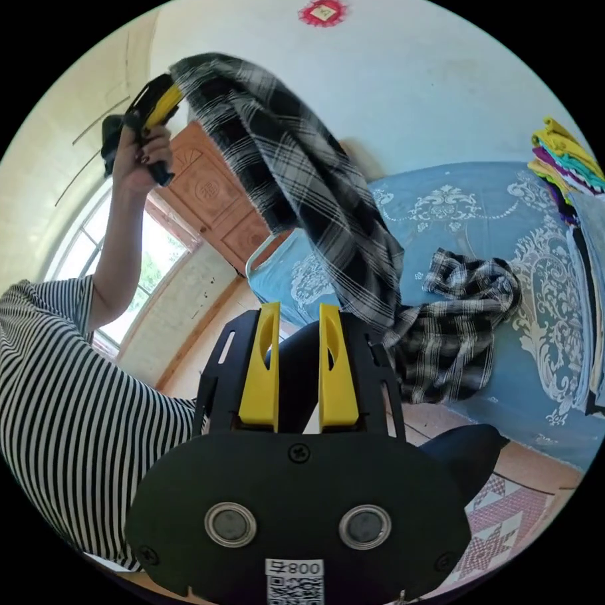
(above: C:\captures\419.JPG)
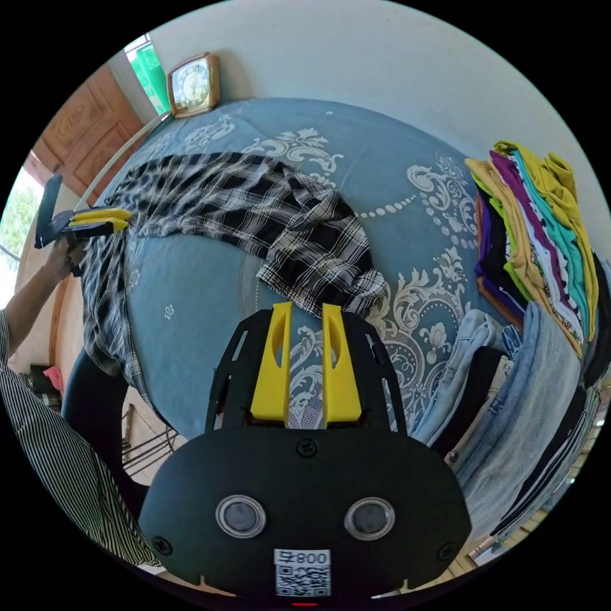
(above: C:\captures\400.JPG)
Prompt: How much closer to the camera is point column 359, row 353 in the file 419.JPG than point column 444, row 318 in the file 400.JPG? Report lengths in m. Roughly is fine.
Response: 0.1

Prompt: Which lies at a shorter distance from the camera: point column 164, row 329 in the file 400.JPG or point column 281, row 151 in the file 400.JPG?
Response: point column 164, row 329 in the file 400.JPG

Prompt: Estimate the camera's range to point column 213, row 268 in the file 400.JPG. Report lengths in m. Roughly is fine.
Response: 0.2

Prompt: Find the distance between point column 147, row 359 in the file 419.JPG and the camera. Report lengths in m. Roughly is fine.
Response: 2.4

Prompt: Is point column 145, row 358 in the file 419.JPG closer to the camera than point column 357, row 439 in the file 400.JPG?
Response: No.

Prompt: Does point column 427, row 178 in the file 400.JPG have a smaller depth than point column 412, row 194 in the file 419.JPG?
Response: Yes.

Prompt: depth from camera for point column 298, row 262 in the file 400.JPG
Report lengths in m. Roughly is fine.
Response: 0.2

